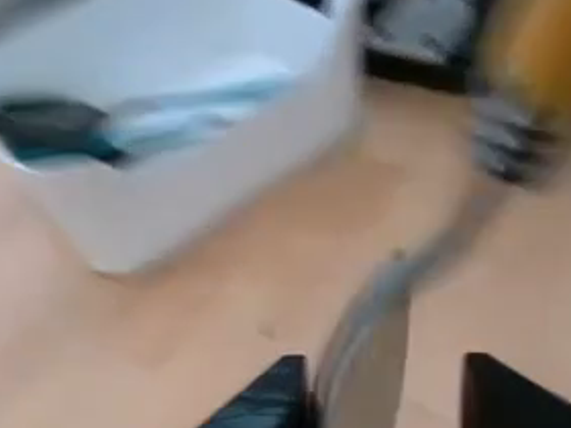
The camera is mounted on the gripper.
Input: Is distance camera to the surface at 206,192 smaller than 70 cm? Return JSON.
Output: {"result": true}
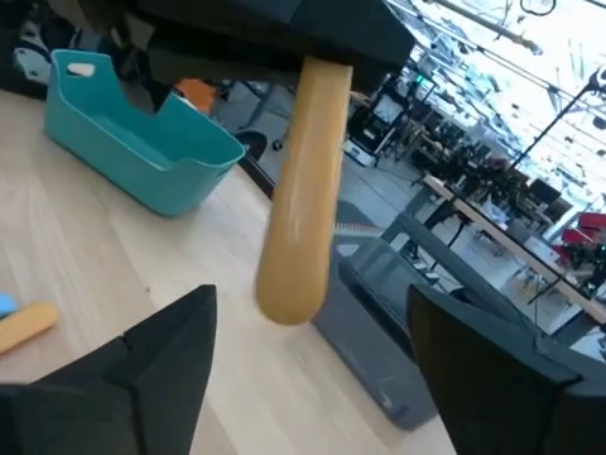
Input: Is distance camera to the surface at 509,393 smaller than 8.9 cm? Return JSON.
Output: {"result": true}
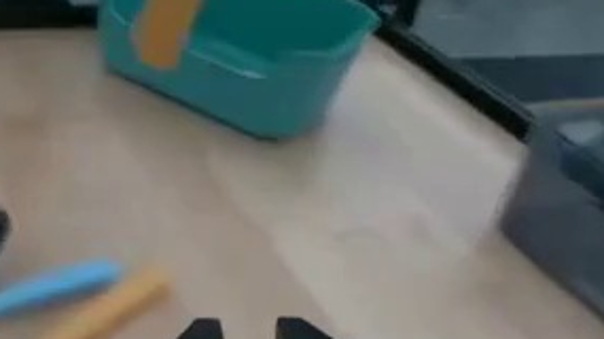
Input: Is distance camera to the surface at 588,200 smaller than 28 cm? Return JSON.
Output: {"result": false}
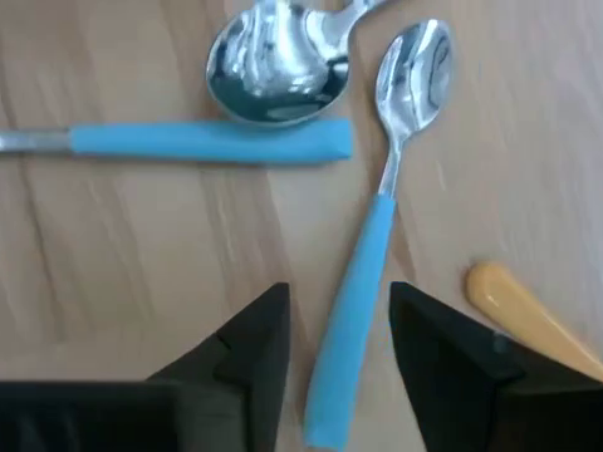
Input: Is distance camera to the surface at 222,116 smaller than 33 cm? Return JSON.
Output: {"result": true}
